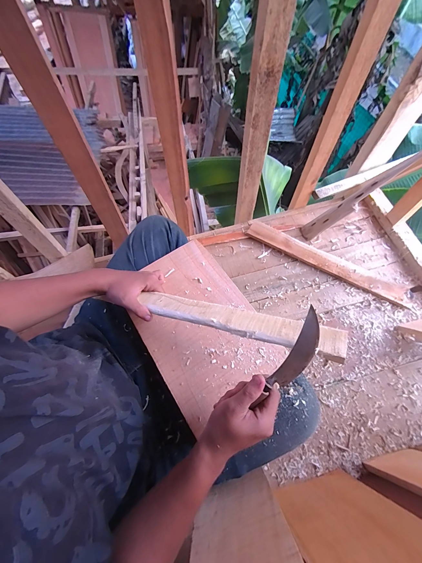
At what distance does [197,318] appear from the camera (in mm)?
359

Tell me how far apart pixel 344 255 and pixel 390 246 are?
0.512 ft

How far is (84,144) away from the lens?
499mm

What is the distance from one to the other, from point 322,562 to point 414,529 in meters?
0.127

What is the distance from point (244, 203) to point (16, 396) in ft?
2.299

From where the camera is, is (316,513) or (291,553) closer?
(291,553)

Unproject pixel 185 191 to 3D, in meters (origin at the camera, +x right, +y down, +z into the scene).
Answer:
(-0.070, -0.242, 0.663)

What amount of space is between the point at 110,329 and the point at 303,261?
0.581 m

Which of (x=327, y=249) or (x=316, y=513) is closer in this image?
(x=316, y=513)

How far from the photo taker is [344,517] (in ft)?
1.213

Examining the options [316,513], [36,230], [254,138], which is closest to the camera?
[316,513]

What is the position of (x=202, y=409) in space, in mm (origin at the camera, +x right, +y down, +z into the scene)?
(-14, 209, 401)

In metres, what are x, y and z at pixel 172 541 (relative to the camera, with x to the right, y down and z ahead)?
(-0.047, 0.314, 0.297)

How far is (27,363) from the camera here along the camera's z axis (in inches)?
10.23

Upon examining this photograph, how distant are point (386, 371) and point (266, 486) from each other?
42.6 cm

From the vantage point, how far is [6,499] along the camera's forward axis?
0.177 meters

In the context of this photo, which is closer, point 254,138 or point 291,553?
point 291,553

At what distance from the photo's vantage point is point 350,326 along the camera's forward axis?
2.228 feet

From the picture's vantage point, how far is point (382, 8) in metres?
0.435

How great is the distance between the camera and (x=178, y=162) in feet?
1.913

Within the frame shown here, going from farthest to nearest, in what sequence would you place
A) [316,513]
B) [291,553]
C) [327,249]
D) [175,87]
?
1. [327,249]
2. [175,87]
3. [316,513]
4. [291,553]

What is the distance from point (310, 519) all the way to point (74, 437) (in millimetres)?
388

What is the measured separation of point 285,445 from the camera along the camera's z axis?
397mm
